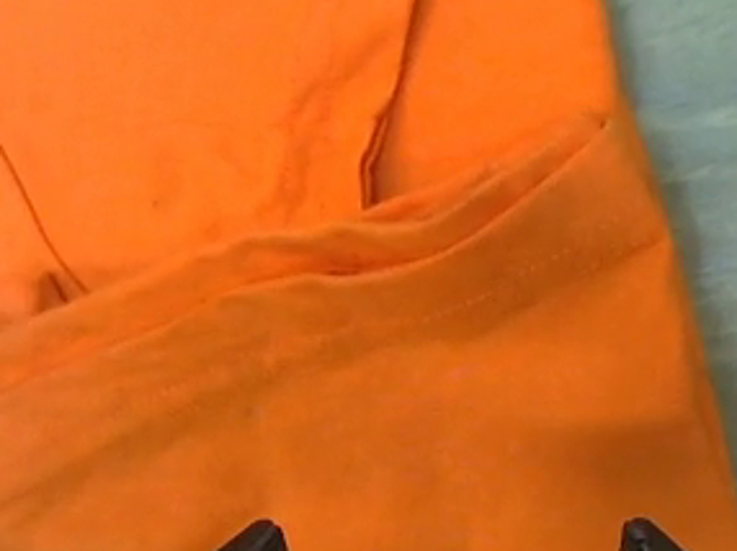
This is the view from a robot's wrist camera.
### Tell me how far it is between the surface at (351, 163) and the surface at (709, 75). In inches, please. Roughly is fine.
about 3 inches

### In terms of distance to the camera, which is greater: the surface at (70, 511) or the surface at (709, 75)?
the surface at (70, 511)

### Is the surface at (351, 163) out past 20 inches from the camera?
nope

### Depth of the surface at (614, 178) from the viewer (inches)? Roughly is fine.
about 7 inches

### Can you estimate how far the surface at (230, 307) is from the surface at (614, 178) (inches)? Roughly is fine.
about 3 inches

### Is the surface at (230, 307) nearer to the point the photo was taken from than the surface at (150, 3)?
yep

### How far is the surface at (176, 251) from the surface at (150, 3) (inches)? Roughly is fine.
about 2 inches

